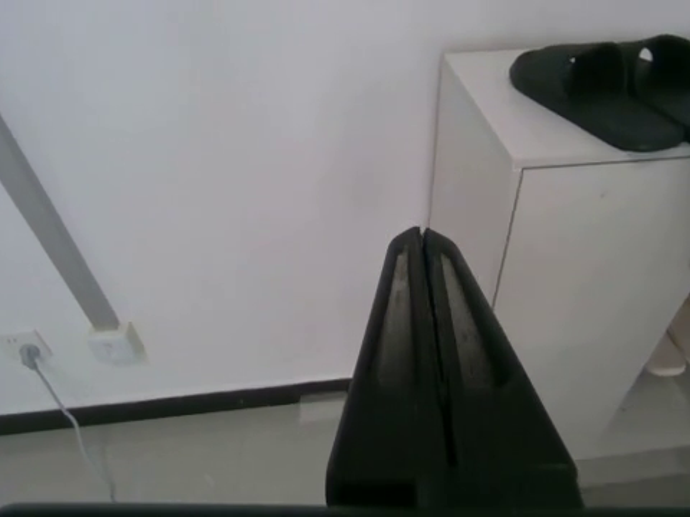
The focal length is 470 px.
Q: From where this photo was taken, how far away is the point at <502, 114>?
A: About 467 mm
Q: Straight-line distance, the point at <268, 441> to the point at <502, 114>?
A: About 898 mm
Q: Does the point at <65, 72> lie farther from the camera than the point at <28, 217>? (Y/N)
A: N
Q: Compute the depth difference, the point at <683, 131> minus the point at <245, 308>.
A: About -518 mm
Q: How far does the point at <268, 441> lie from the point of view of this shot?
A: About 1080 mm
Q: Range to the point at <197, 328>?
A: About 948 mm
